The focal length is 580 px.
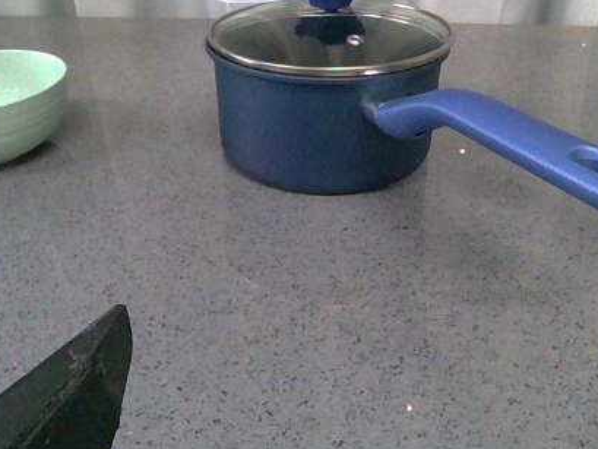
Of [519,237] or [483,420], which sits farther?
[519,237]

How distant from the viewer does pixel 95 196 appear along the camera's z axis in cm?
39.3

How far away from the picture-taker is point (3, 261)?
0.336 meters

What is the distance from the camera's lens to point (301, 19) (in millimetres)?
407

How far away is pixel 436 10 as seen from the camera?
75.3 cm

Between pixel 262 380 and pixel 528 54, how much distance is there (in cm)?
53.8

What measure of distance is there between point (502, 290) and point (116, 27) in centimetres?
61.7

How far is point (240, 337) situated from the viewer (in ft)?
0.934

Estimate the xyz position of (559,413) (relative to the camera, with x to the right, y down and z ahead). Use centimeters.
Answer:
(11.0, 7.9, 24.7)

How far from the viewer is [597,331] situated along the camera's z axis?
286 millimetres

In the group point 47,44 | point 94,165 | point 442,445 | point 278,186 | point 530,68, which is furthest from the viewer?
point 47,44

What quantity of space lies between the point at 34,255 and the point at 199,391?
147 mm

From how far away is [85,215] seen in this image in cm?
37.4

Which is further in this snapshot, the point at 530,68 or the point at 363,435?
the point at 530,68

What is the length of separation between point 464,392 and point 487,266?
0.094 m

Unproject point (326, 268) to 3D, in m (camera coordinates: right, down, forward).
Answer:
(0.016, 0.024, 0.328)

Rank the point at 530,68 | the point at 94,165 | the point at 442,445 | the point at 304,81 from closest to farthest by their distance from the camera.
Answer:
the point at 442,445 < the point at 304,81 < the point at 94,165 < the point at 530,68

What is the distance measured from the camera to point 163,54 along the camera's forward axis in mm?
648

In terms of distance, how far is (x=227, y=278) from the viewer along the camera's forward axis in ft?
1.055

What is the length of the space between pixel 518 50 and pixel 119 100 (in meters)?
0.443

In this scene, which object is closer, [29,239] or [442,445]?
[442,445]

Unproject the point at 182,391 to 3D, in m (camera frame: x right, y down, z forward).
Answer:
(-0.051, 0.072, 0.259)

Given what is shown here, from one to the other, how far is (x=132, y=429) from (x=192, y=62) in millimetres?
463
